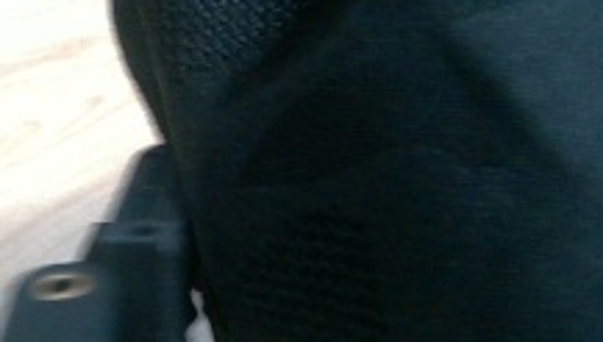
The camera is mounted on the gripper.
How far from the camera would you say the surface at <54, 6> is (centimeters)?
About 45.6 cm.
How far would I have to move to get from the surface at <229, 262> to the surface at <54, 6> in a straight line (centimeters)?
About 44.5 cm.
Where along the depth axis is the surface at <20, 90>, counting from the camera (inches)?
About 14.1 in.
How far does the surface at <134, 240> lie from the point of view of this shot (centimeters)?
About 7.6 cm.
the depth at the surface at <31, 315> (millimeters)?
About 64 mm.
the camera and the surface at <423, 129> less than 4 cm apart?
No.
